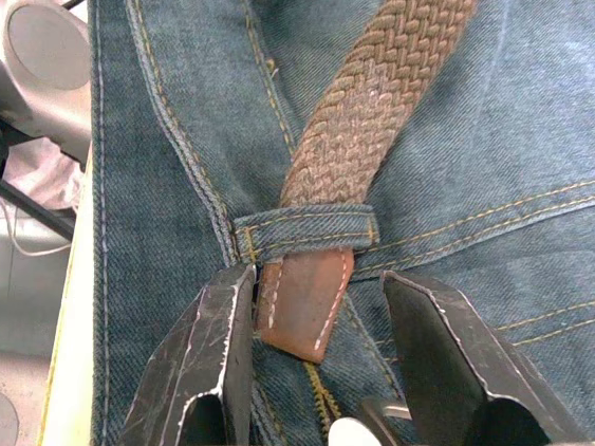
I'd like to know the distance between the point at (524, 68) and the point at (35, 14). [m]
I get 0.278 m.
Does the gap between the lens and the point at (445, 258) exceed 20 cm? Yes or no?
no
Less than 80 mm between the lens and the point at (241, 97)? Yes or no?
no
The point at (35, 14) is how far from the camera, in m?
The depth is 0.254 m.
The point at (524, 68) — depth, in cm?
I'd say 15.1 cm.
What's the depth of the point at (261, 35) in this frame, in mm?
Approximately 138 mm.
